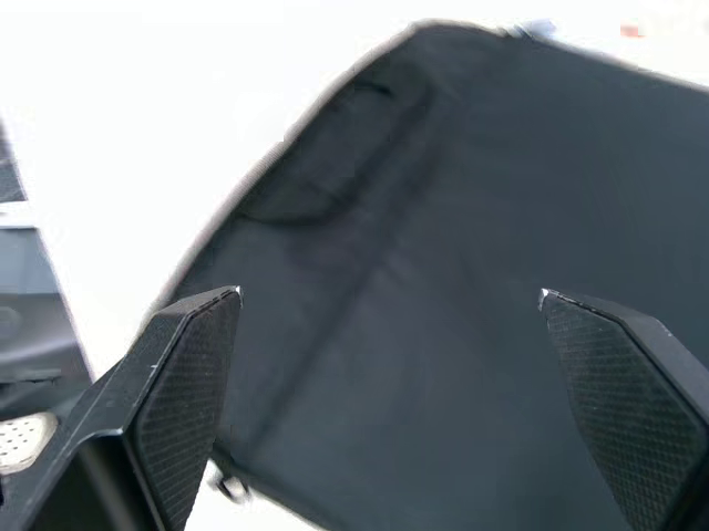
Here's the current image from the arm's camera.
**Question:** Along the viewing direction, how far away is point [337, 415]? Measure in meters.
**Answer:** 0.216 meters

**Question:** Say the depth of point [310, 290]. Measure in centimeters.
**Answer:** 25.3 centimeters

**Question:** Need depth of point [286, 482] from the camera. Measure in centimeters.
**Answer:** 20.2 centimeters

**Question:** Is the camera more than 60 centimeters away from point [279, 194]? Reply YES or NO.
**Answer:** NO

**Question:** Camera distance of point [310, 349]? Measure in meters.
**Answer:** 0.235 meters

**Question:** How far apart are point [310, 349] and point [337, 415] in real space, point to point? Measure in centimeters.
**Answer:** 3.8 centimeters

